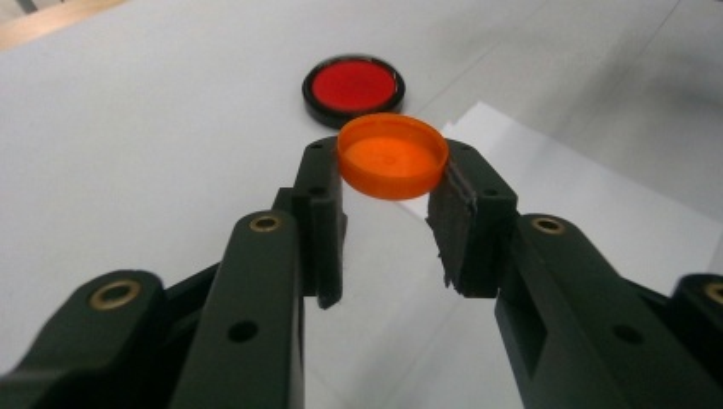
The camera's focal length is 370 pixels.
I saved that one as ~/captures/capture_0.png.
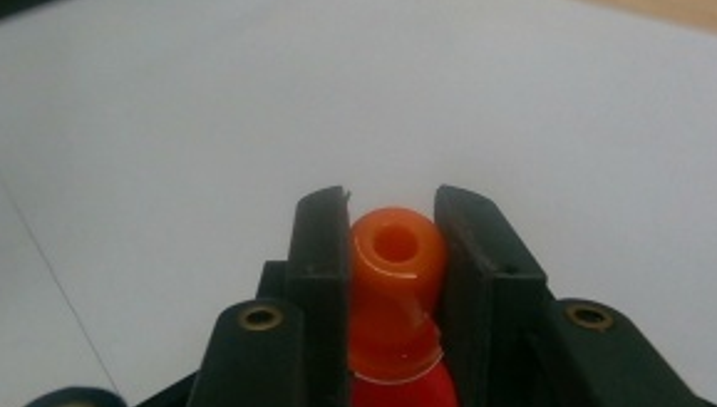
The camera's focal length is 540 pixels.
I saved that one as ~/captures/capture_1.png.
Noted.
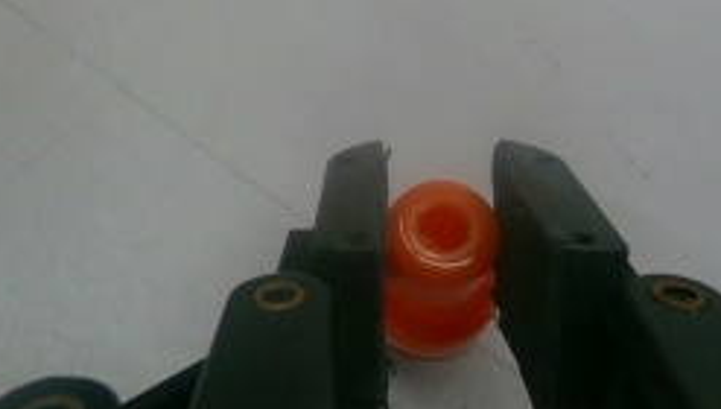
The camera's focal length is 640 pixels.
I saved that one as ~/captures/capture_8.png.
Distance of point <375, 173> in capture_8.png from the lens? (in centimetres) ~9.4cm.
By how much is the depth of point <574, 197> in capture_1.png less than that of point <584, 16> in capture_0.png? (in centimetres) 13.3cm.
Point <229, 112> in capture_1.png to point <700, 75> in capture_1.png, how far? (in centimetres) ~21.3cm.
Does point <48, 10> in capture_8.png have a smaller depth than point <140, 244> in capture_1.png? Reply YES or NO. YES.
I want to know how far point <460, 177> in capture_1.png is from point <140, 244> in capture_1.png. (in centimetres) ~12.2cm.
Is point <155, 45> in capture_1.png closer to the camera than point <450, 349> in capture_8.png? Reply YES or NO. NO.
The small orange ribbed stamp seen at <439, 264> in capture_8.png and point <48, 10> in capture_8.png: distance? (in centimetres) ~13.4cm.
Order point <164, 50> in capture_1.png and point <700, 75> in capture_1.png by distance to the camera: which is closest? Point <700, 75> in capture_1.png.
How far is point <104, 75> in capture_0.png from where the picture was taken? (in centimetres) ~27.4cm.
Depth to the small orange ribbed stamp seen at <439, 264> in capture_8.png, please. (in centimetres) ~9.1cm.
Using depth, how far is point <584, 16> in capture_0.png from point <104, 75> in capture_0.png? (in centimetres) ~39.9cm.
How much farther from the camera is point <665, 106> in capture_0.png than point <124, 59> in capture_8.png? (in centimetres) 9.5cm.
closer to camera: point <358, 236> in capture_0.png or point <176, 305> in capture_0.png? Point <176, 305> in capture_0.png.
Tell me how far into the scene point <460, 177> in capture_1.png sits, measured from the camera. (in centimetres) ~20.6cm.
